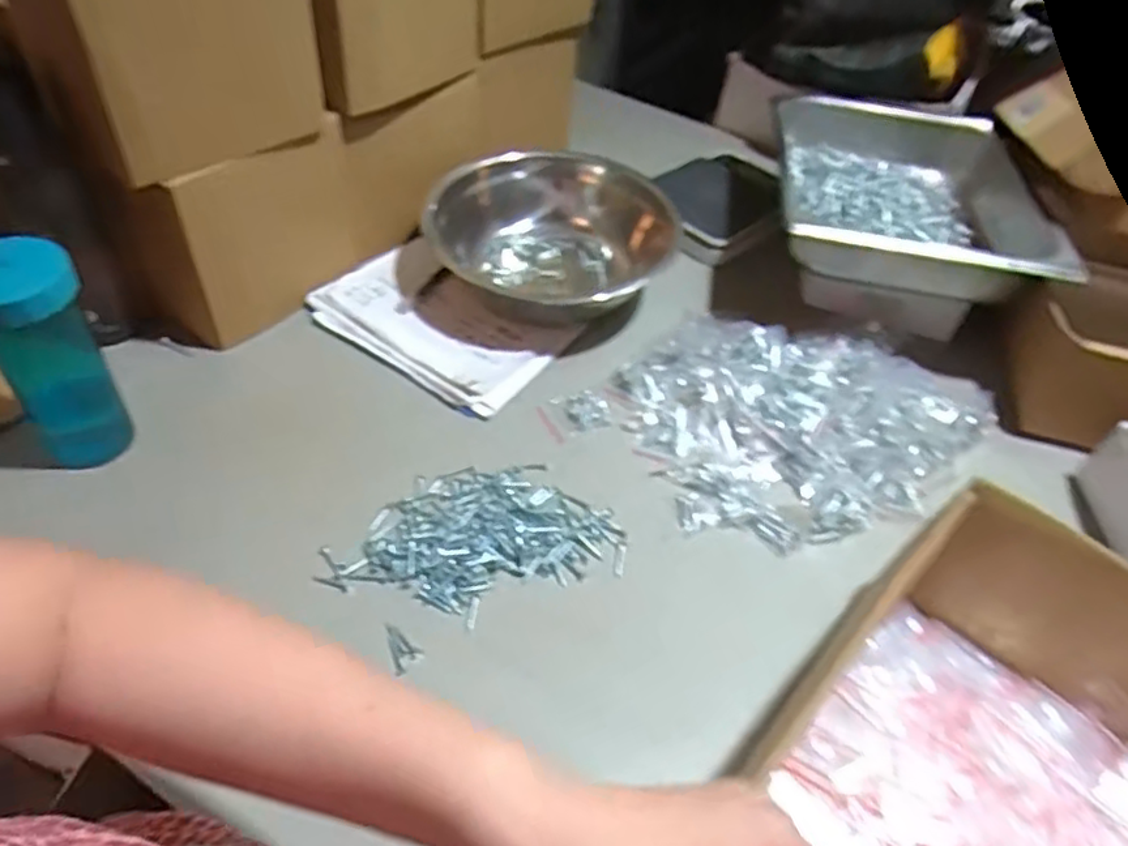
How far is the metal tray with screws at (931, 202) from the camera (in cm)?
80.0
